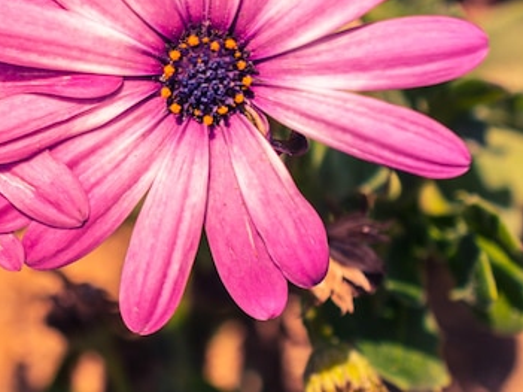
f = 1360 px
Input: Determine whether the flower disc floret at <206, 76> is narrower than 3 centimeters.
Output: Yes.
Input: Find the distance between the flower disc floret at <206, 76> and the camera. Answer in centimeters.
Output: 15.9 centimeters.
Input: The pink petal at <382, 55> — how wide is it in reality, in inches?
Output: 0.3 inches.
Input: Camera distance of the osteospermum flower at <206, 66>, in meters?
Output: 0.160 meters.
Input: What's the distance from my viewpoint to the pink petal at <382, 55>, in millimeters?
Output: 149 millimeters.
